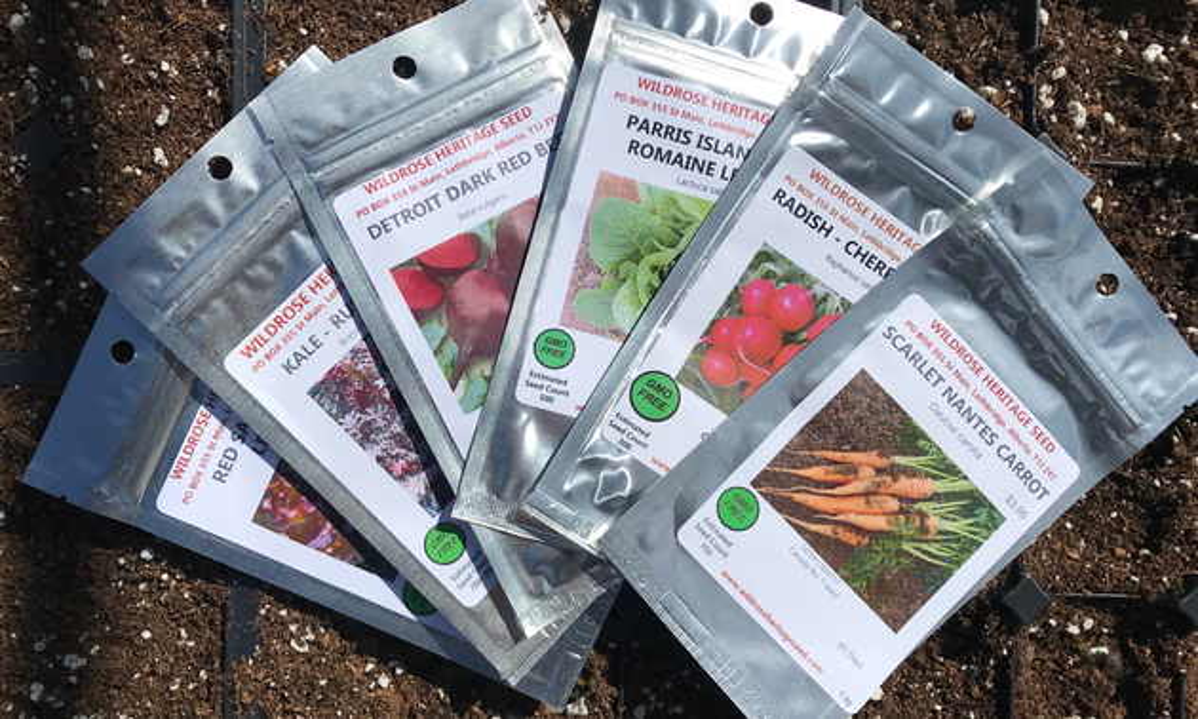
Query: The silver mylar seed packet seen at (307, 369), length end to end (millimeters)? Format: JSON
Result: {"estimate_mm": 145}
